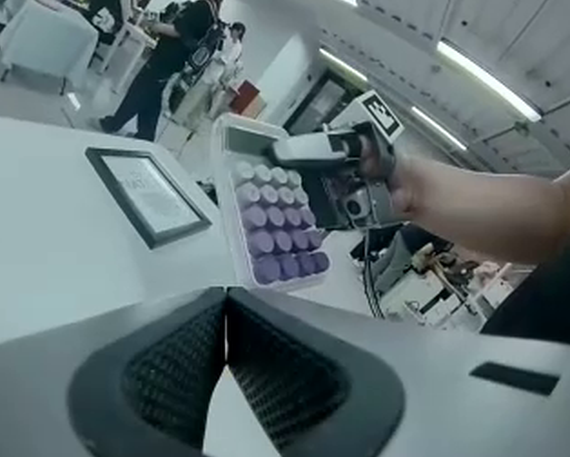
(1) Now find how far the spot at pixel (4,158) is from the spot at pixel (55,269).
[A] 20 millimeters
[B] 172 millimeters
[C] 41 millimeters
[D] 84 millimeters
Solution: [B]
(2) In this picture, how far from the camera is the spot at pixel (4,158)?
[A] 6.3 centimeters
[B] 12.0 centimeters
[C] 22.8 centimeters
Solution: [C]
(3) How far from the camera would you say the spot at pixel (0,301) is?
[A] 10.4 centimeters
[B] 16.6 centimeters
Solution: [B]
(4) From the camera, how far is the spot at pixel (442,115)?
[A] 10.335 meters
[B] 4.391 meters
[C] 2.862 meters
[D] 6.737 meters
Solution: [B]
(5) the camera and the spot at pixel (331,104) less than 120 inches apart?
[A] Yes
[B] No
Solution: [B]
